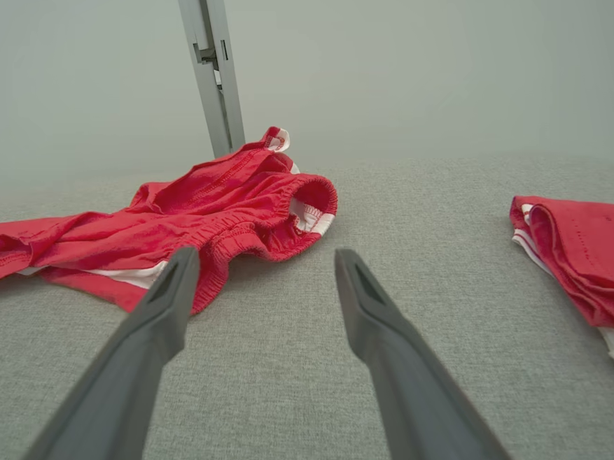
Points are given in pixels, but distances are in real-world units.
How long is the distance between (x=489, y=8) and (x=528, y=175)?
0.397 meters

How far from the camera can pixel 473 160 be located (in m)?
0.440

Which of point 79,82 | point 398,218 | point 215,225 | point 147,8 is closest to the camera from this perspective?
point 215,225

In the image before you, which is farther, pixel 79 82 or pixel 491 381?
pixel 79 82

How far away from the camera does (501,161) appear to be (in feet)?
1.406

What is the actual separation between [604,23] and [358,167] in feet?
1.829

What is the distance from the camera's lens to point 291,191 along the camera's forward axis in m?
0.281

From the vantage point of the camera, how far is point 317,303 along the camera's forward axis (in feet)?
0.785

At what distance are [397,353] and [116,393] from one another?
0.186ft

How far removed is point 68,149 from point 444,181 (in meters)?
0.797

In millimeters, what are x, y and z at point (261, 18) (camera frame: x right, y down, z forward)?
(-82, -384, 616)

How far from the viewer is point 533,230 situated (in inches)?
10.66

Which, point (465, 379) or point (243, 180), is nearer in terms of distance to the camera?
point (465, 379)

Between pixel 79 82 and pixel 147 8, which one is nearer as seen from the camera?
pixel 147 8

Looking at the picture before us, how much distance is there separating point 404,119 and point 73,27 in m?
0.678

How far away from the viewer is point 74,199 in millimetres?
401

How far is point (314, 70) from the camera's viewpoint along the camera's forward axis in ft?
2.182

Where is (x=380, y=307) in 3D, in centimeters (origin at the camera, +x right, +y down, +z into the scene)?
(1.7, 1.9, 8.7)

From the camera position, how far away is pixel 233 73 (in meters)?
0.666

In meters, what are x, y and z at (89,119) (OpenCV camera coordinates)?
(-0.481, -0.246, 0.701)

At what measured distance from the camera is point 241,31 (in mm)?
626

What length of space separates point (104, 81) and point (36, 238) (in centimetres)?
55.8

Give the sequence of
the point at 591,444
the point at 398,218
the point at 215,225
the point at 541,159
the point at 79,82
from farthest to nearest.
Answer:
the point at 79,82 → the point at 541,159 → the point at 398,218 → the point at 215,225 → the point at 591,444
